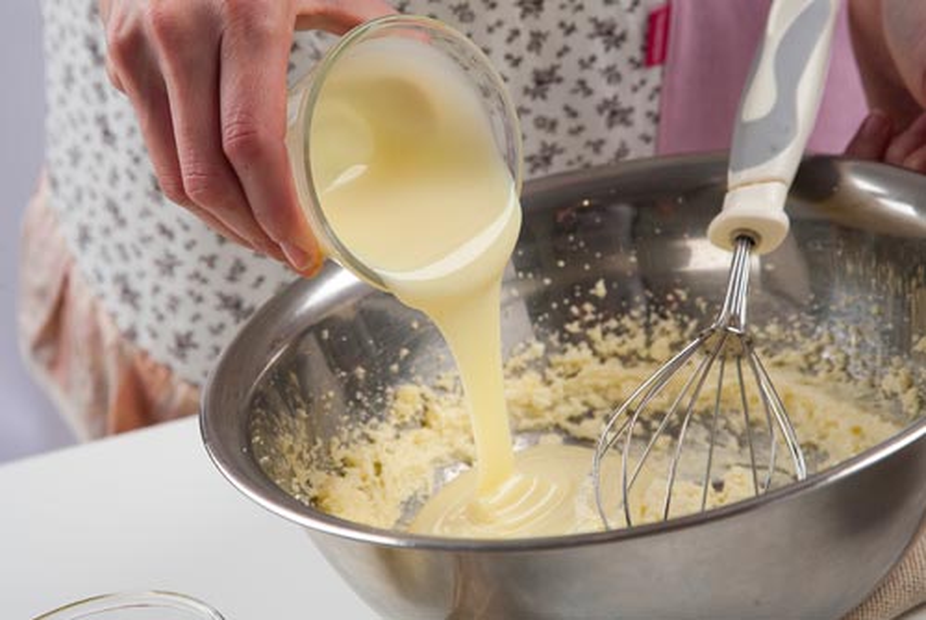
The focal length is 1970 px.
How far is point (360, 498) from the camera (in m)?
0.733
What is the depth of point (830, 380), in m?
0.765
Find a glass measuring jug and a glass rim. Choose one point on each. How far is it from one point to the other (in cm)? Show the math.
Glass measuring jug: at (419, 58), depth ~ 67.1 cm
Glass rim: at (317, 89), depth ~ 61.6 cm
Offset across the image ~ 3.5 cm
Depth offset = 67.1 - 61.6 = 5.5 cm
Total distance = sqrt(offset across the image**2 + depth offset**2) = sqrt(3.5**2 + 5.5**2) = 6.5 cm
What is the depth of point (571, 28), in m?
0.886
